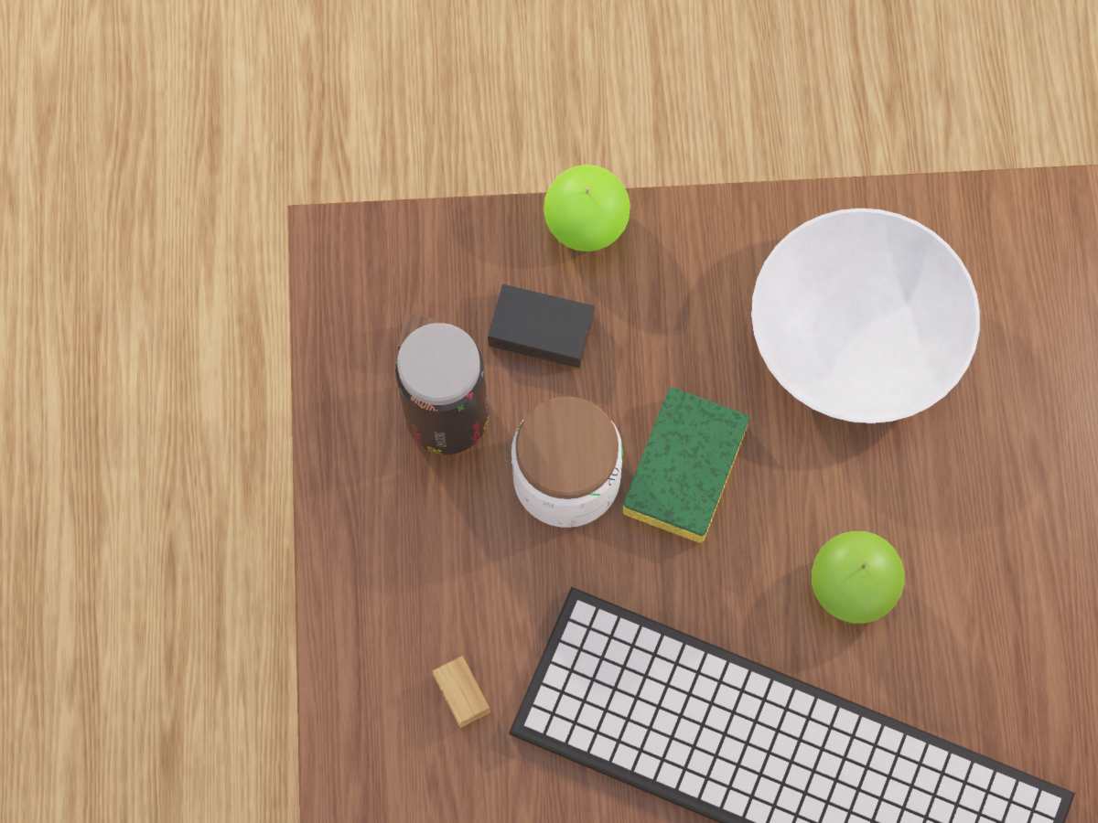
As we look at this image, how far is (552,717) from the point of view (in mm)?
1859

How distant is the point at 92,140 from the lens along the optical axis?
2806 mm

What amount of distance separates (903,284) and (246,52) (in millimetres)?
1148

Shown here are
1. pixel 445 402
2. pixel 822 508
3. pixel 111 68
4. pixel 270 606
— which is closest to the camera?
pixel 445 402

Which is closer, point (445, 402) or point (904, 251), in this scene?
point (445, 402)

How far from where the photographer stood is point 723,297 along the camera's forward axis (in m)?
1.979

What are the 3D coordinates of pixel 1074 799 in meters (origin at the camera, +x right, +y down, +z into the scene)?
(0.420, 0.310, 1.850)

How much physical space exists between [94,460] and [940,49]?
1133mm

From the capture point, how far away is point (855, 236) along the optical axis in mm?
1963

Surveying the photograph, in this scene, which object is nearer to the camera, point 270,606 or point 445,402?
point 445,402

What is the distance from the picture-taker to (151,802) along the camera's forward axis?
2569mm

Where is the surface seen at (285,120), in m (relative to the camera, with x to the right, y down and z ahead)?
(-0.321, -0.354, 2.812)

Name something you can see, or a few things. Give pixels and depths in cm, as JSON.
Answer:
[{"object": "jar", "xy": [442, 388], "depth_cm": 180.1}, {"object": "bowl", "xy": [866, 315], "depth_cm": 196.9}]

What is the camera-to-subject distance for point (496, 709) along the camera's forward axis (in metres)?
1.875

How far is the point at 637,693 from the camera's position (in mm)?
1864

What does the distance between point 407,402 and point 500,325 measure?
0.488ft

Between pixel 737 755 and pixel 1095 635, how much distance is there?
0.313m

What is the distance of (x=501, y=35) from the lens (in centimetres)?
284.5
